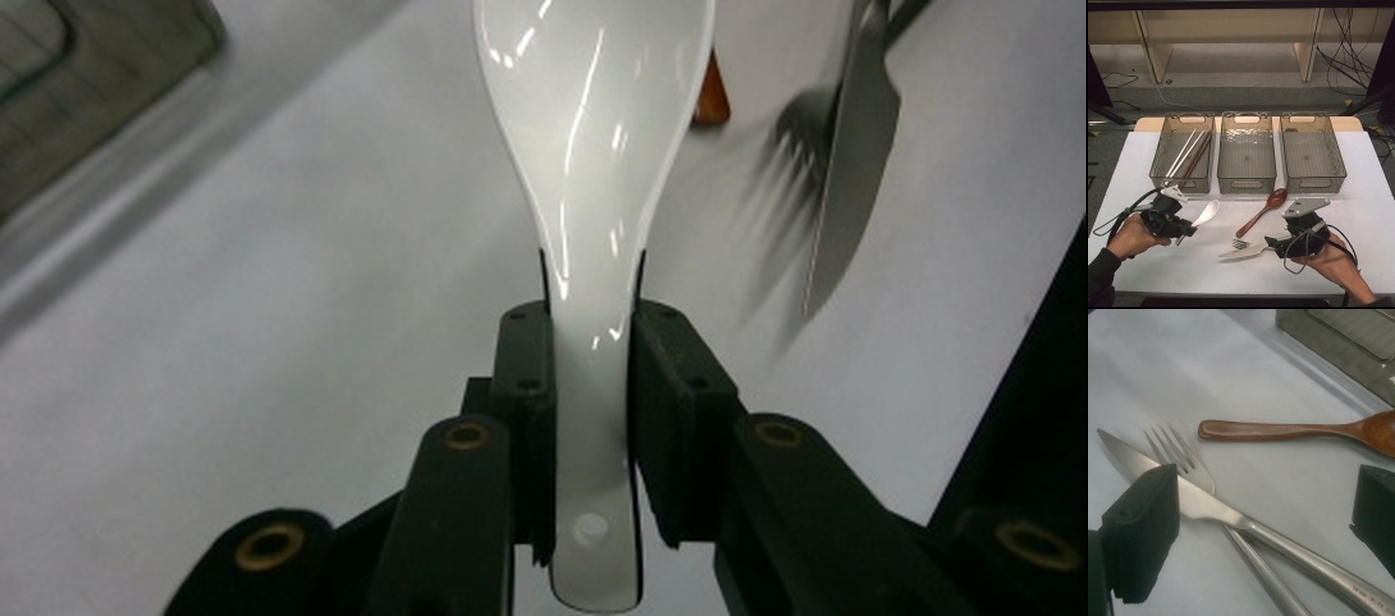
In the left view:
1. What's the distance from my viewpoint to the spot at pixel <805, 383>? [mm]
Somewhere near 177 millimetres.
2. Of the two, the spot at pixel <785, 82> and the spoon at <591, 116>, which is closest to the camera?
The spoon at <591, 116> is the nearer one.
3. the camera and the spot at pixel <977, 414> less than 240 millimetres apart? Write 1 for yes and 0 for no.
1
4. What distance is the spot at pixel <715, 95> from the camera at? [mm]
185 millimetres or so.
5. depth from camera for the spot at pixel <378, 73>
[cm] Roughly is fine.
17 centimetres from the camera.
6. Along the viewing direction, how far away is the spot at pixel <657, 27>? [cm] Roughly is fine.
Roughly 9 centimetres from the viewpoint.
